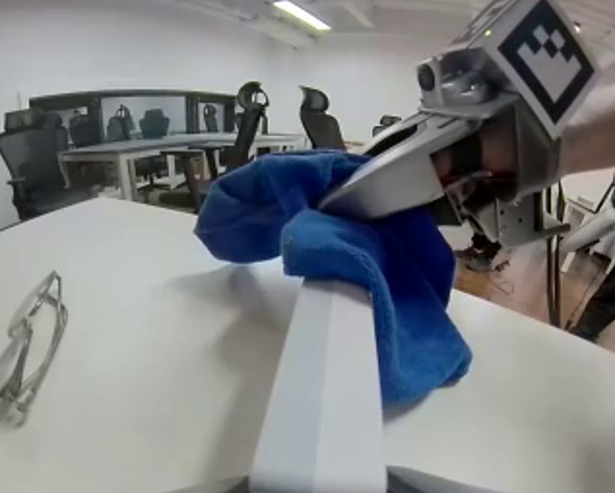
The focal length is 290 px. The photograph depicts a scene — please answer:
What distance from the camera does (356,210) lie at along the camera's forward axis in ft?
0.584

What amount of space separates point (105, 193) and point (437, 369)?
134.85 inches

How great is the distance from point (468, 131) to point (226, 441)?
0.197 meters

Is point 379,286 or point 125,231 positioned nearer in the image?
point 379,286

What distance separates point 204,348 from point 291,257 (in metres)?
0.079

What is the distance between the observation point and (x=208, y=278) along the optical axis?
24.1 cm

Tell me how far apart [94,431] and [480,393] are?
0.689ft

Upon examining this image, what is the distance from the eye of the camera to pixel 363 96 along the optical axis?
181.86 inches

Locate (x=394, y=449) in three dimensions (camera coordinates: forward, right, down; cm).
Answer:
(10.8, 4.1, 9.0)

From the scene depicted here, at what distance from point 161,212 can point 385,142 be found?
13.23 inches

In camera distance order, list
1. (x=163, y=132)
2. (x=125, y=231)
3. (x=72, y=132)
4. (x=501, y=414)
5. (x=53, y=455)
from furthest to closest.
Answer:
(x=163, y=132) → (x=72, y=132) → (x=125, y=231) → (x=501, y=414) → (x=53, y=455)

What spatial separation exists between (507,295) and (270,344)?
258.6cm

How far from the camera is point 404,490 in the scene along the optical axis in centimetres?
5.7

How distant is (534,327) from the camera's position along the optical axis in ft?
0.708

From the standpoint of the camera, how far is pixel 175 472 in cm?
8.9

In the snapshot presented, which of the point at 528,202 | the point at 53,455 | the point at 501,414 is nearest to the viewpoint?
the point at 53,455

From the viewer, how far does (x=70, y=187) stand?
7.679 feet

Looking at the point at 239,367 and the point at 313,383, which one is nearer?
the point at 313,383

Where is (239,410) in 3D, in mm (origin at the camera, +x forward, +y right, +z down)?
(122, -33, 77)

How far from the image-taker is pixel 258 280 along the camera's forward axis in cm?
24.5

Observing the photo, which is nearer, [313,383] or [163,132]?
[313,383]

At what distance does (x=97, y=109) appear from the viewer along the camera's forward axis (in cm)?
315.8

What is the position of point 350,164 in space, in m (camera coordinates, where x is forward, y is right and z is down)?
(0.187, 0.026, -0.052)
